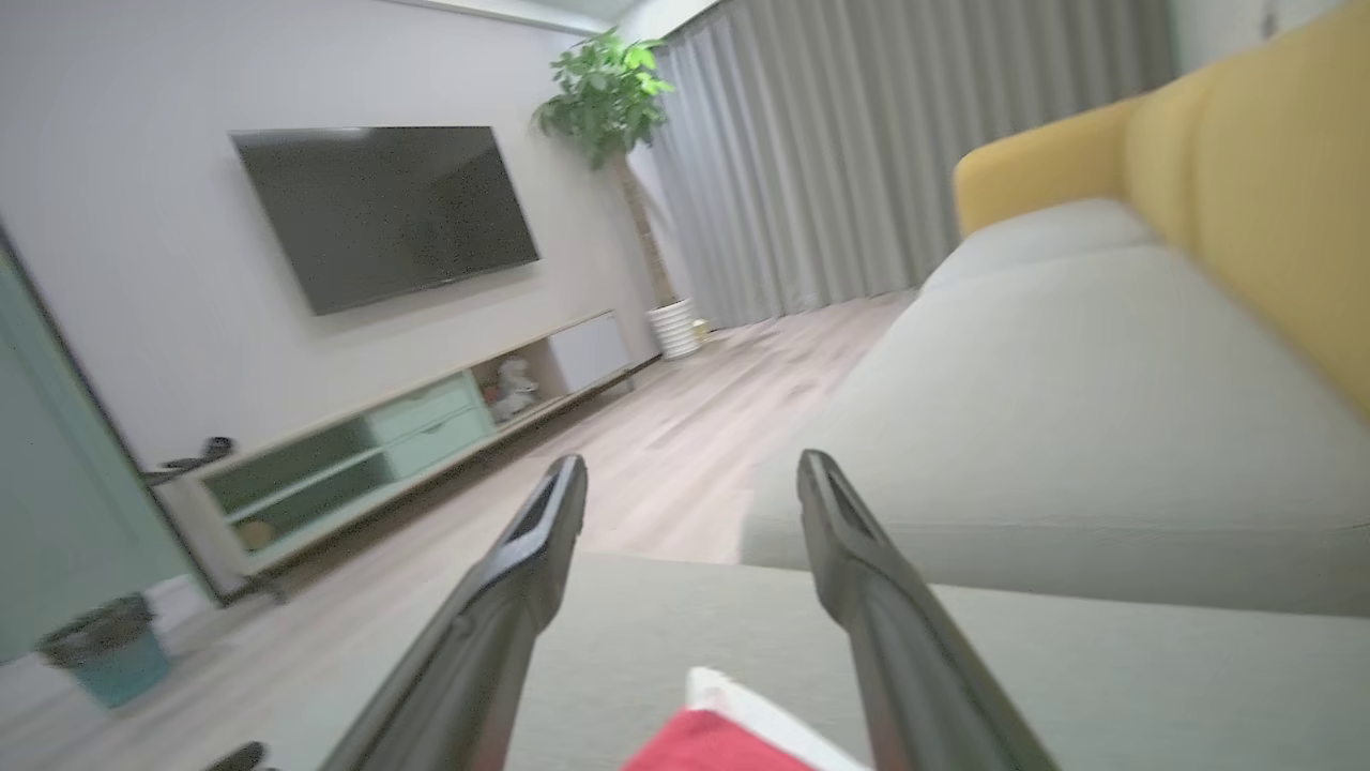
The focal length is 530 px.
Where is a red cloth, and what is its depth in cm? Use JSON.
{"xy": [701, 742], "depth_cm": 20.1}
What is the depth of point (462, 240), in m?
2.660
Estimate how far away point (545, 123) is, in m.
3.210
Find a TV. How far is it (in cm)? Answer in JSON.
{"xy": [387, 199], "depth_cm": 237.9}
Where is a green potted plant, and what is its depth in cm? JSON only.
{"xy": [602, 114], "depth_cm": 321.9}
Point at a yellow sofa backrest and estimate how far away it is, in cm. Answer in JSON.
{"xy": [1248, 137], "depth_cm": 70.2}
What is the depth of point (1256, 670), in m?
0.224
